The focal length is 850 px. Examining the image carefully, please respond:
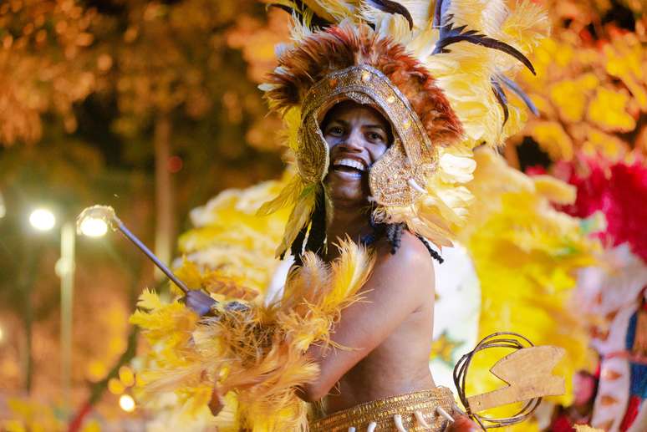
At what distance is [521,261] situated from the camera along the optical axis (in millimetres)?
5043

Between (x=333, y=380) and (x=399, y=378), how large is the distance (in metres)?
0.30

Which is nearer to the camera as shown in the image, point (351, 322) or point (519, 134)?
point (351, 322)

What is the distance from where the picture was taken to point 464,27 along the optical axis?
304 centimetres

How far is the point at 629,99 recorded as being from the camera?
6266 millimetres

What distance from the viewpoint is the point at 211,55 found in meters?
9.34

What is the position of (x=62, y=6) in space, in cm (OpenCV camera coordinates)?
(-241, -194, 787)

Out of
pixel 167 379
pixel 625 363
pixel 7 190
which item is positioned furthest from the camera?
pixel 7 190

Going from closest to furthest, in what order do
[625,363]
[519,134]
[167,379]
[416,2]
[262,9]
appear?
[167,379] < [416,2] < [625,363] < [519,134] < [262,9]

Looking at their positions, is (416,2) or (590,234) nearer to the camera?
(416,2)

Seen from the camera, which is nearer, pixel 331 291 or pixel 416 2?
pixel 331 291

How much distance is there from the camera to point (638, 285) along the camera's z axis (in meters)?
5.08

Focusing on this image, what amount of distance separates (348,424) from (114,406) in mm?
6826

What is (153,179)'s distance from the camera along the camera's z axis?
11766 mm

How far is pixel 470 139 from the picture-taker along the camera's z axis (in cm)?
317

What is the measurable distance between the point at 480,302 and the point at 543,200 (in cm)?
90

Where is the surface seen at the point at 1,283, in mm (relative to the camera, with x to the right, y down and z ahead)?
(-4493, 944, 11891)

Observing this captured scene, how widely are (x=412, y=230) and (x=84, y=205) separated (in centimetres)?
853

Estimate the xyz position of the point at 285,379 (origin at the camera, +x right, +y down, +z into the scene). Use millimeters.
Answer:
(-111, 477, 2480)

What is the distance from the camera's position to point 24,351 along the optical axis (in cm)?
1147

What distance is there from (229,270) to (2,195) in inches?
268

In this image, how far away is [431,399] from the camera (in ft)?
9.19

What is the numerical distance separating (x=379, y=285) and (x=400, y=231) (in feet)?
0.75
